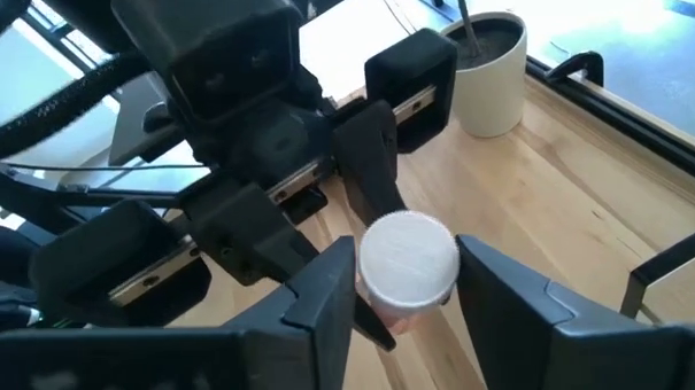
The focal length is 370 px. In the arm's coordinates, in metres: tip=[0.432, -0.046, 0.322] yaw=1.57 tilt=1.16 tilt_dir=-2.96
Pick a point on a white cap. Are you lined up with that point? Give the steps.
White cap: at (404, 255)
Spot straight below the gripper: (411, 249)
Offset right in the picture ~ 0.000 m
Offset up in the picture ~ -0.005 m
Picture right, in the arm's axes = (cos(yaw), sin(yaw)) = (cos(1.57), sin(1.57)) = (0.001, 1.000)
Picture up, in the arm's axes = (-sin(yaw), cos(yaw)) = (-1.000, 0.001)
Move = offset right * picture right + offset up * picture up = 0.000 * (0.001, 1.000) + (-0.005) * (-1.000, 0.001) = (0.005, 0.000) m
Goal = tip + move = (0.432, -0.046) + (0.005, 0.000) = (0.437, -0.046) m
Distance to move = sqrt(0.005**2 + 0.000**2) = 0.005 m
Lined up (within 0.02 m)? 0.005 < 0.02, so yes
